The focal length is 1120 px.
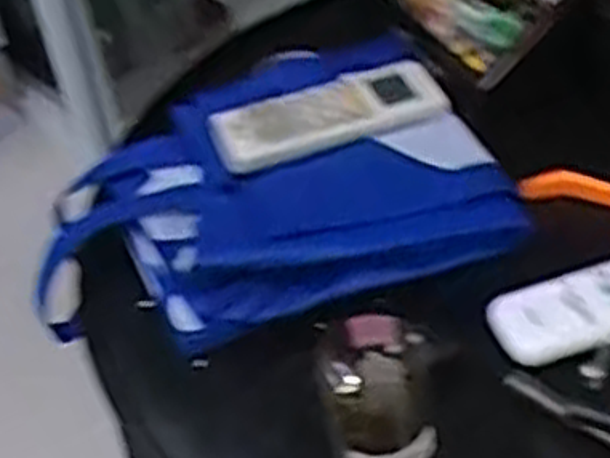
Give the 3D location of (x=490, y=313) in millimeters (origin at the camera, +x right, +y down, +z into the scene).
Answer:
(104, 47, 620)

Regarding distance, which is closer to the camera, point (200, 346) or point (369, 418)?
point (369, 418)

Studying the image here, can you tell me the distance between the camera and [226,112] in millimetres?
758

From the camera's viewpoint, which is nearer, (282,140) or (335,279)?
(335,279)

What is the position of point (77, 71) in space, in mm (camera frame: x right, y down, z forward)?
(-473, -328, 2383)

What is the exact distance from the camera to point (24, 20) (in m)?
2.235

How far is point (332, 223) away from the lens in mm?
663

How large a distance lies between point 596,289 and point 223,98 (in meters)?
0.289

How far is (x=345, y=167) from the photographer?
72.2cm

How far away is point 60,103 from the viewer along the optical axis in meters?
2.373

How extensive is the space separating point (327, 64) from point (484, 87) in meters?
0.118

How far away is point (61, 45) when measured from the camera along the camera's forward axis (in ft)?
7.631

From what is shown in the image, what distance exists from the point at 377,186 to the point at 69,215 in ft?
0.682

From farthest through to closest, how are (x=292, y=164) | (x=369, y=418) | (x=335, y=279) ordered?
(x=292, y=164)
(x=335, y=279)
(x=369, y=418)

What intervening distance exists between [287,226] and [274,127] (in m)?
0.108

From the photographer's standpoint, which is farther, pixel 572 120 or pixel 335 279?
pixel 572 120

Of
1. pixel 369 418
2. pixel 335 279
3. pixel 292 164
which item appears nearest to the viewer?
pixel 369 418

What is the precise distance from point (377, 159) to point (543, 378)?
196mm

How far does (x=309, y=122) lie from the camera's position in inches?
29.28

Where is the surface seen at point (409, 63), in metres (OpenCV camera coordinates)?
(0.071, -0.113, 0.770)

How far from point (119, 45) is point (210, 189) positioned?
176.4cm

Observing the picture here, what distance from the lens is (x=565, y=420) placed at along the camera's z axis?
0.565m

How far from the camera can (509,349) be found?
60.2 cm
